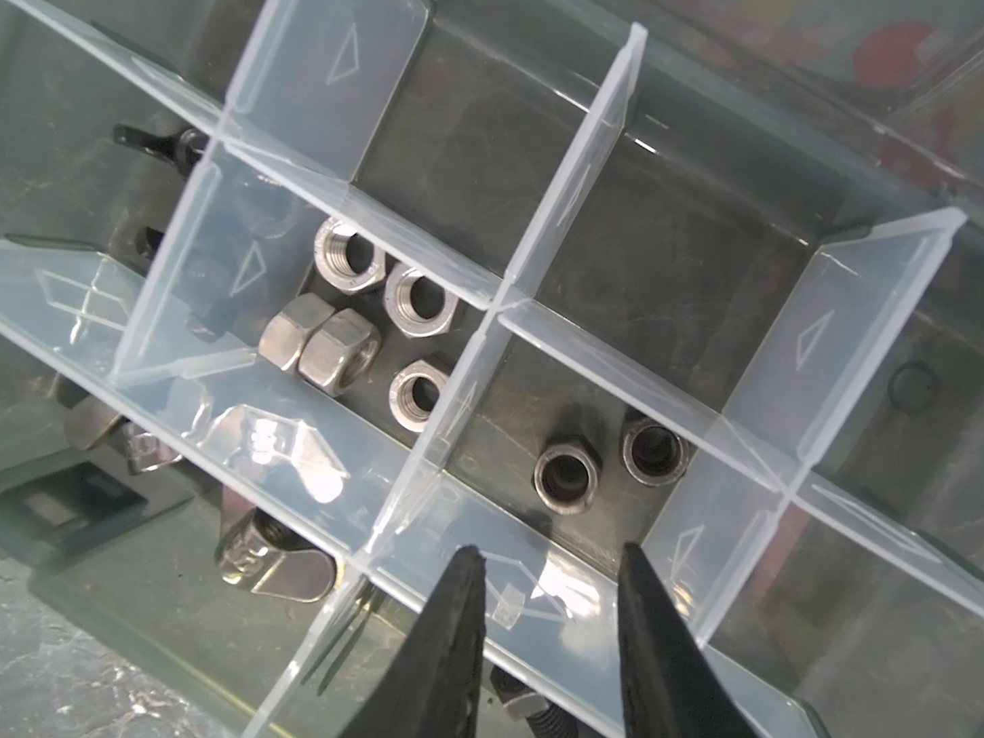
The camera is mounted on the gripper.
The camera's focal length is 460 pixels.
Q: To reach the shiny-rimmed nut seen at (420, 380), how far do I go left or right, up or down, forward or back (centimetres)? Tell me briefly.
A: 4.6 cm to the left, 0.2 cm up and 6.9 cm forward in the hand's frame.
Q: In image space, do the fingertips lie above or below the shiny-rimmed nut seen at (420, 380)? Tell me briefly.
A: In the photo, the fingertips are below the shiny-rimmed nut seen at (420, 380).
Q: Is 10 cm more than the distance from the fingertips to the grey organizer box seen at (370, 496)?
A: yes
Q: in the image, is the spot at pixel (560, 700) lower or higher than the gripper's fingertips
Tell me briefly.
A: The spot at pixel (560, 700) is lower in the image.
